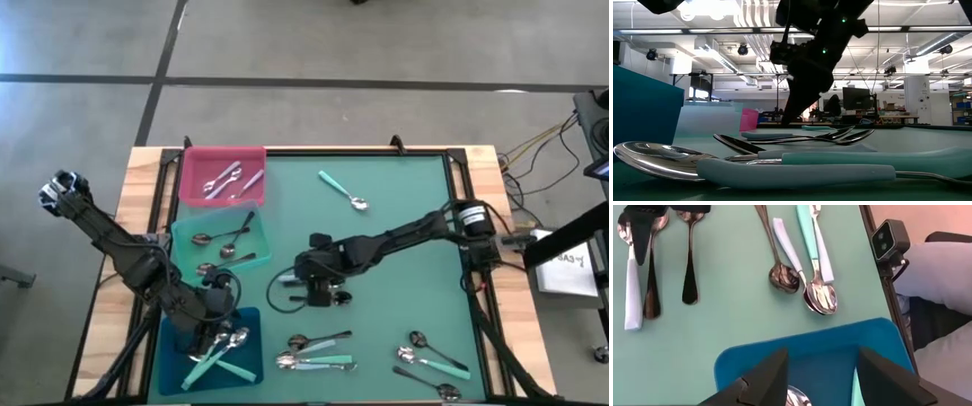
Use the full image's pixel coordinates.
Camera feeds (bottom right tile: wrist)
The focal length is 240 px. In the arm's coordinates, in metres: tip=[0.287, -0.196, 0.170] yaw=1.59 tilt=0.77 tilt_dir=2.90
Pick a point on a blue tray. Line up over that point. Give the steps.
Blue tray: pixel (807, 354)
Where the gripper would land: (774, 390)
Offset right in the picture ≈ 0.038 m
Offset up in the picture ≈ 0.041 m
Picture right, in the arm's axes = (cos(yaw), sin(yaw)) = (cos(1.59), sin(1.59)) = (-0.019, 1.000)
Picture up, in the arm's axes = (-sin(yaw), cos(yaw)) = (-1.000, -0.019)
Move = offset right * picture right + offset up * picture up = 0.038 * (-0.019, 1.000) + 0.041 * (-1.000, -0.019) = (-0.042, 0.037) m
Goal = tip + move = (0.287, -0.196) + (-0.042, 0.037) = (0.245, -0.159) m
Length of the move = sqrt((-0.042)^2 + 0.037^2) = 0.056 m
Lined up already (within 0.02 m)? 0.056 >= 0.02, so no
